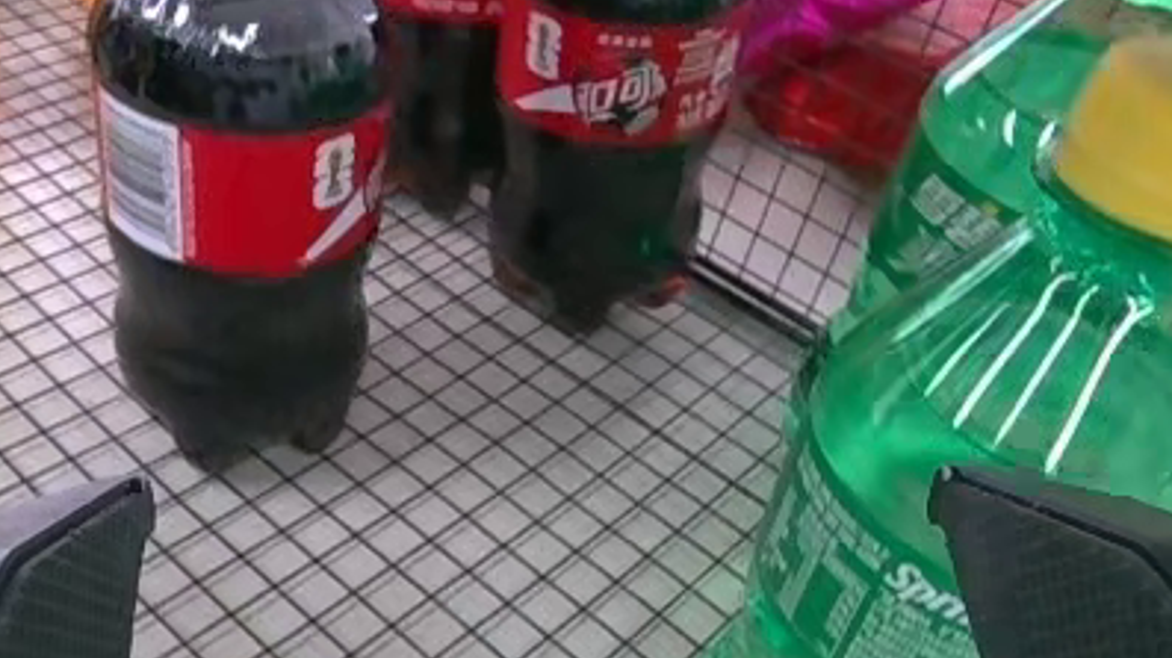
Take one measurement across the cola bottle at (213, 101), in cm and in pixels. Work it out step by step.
Real size: about 5.8 cm
Opposite edges: (98, 112), (384, 87)
Size in the image = sqrt((384 - 98)^2 + (112 - 87)^2) = 287 px
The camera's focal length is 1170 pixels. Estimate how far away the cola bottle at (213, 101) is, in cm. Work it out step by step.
Depth = focal length * real size / size in the image = 1170 * 5.8 / 287 = 23.6 cm
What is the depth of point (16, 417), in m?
0.301
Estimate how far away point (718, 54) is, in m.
0.288
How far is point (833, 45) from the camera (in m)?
0.417
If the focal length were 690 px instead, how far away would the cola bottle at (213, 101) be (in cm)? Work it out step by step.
Depth = focal length * real size / size in the image = 690 * 5.8 / 287 = 13.9 cm
